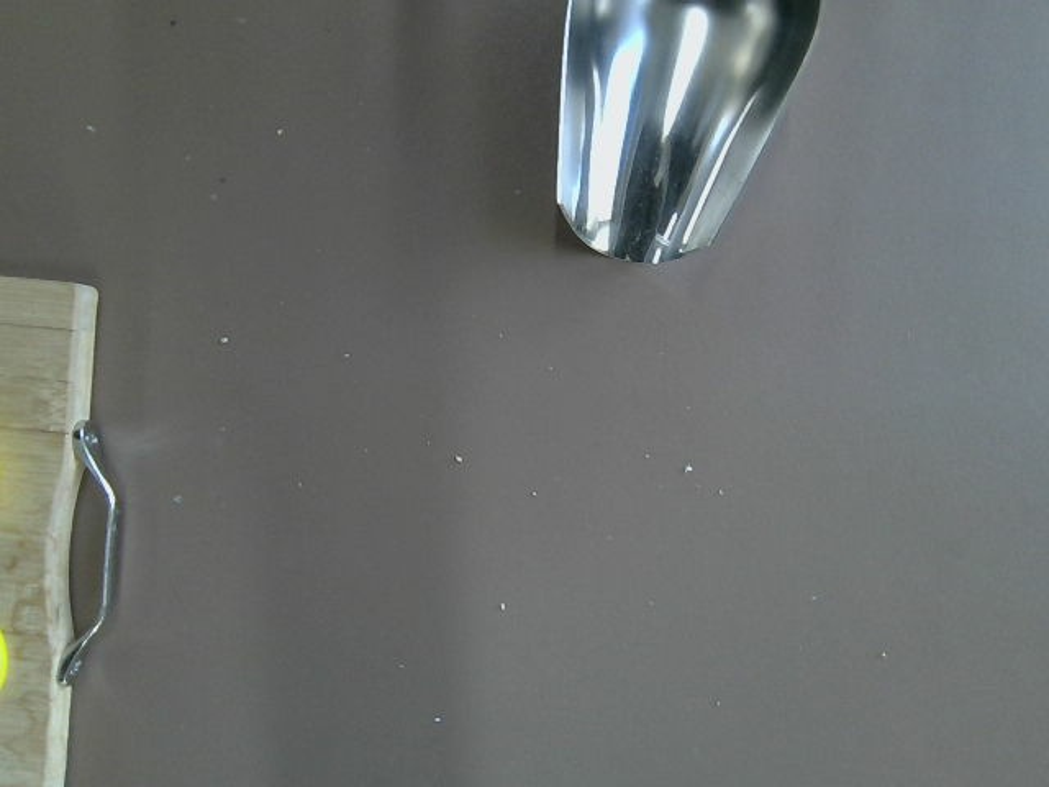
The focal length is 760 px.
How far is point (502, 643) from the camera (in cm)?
34.1
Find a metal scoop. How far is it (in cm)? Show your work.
Pixel: (676, 86)
Edge pixels: (561, 124), (769, 132)
Size in the image = √((769 - 561)² + (132 - 124)²) = 208 px
Actual size ≈ 8.4 cm
Depth = focal length × actual size / size in the image = 760 × 8.4 / 208 = 30.7 cm
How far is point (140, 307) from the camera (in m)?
0.340
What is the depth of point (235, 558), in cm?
34.2
